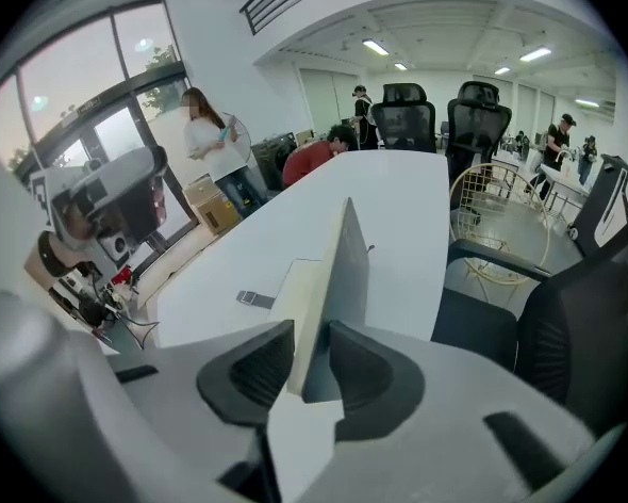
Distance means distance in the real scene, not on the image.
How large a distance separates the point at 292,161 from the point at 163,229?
2.630 metres

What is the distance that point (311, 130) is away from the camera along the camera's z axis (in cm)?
334.4

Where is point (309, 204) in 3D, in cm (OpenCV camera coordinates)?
(-1.6, -15.7, 51.4)

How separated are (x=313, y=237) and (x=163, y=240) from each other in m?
3.166

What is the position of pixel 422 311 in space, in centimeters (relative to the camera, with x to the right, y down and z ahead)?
(16.1, 9.2, 20.8)

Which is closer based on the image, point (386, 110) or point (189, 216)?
point (386, 110)

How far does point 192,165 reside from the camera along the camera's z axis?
2.139 metres

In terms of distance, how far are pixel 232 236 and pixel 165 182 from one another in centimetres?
281.3

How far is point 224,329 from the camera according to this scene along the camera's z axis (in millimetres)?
262

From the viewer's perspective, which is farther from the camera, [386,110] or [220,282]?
[386,110]

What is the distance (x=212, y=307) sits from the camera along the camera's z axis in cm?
30.4

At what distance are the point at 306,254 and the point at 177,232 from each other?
3187 mm

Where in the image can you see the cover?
(344, 274)

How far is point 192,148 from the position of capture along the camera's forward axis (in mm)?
1026

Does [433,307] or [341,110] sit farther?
[341,110]

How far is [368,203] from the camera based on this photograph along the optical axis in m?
0.434

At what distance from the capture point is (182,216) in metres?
2.352

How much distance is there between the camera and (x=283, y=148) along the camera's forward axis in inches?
90.71

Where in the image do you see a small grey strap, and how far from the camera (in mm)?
[254,297], 299 mm
